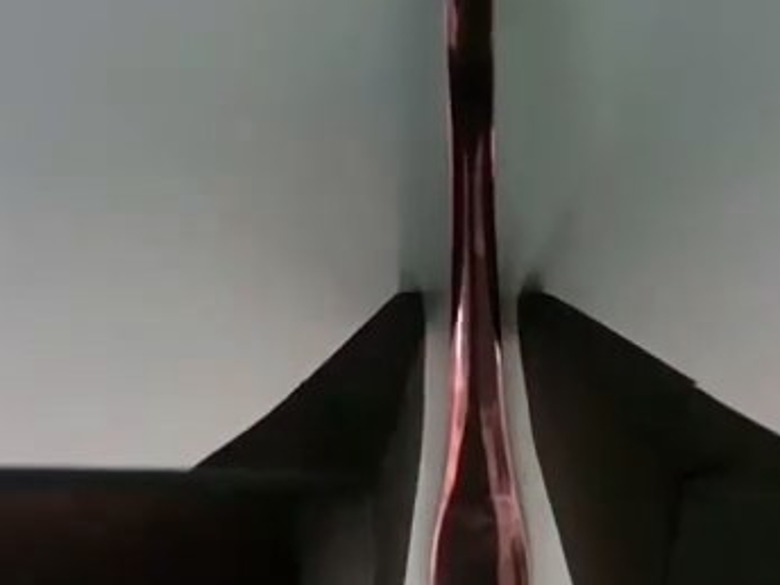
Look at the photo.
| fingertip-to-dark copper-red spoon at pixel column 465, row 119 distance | 3.1 centimeters |
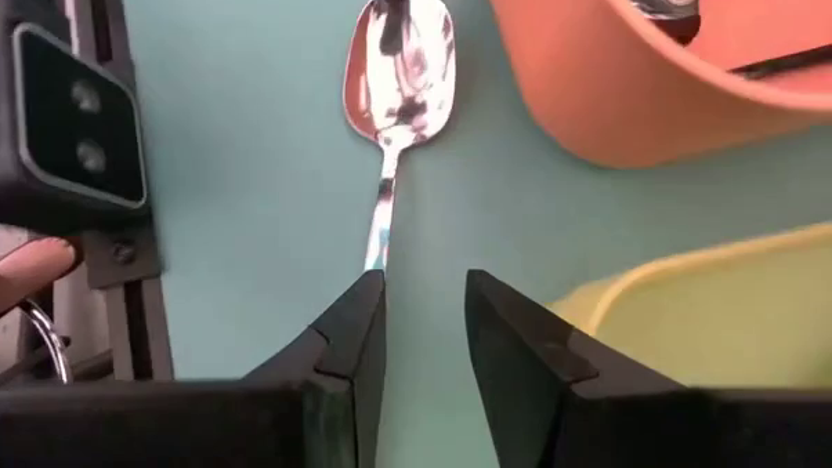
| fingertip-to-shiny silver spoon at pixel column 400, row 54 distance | 7.8 centimeters |
